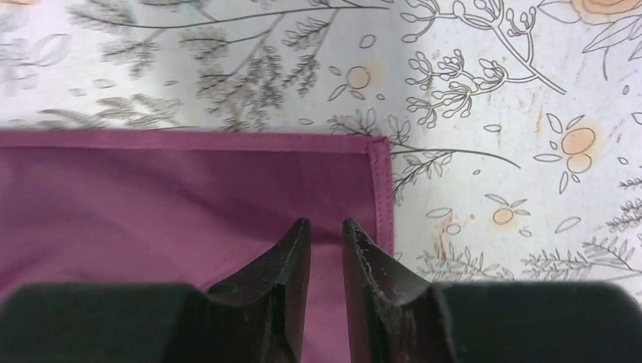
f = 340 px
- How far away does the spot at (285, 347) sit from the point where this was shot?
- Around 3.1 inches
- how far away is the spot at (516, 31) from the camera in this shot
- Around 4.9 inches
- Estimate depth: the spot at (48, 30).
- Around 5.4 inches
- Report the depth value at the spot at (46, 263).
- Around 7.1 inches
- From this vantage point, how far off is the spot at (200, 194)?
- Around 6.2 inches
- How much distance separates the camera from the spot at (127, 31)?
- Around 5.3 inches
- How far off is the spot at (242, 151) from whoever took this picture?
- Around 5.9 inches
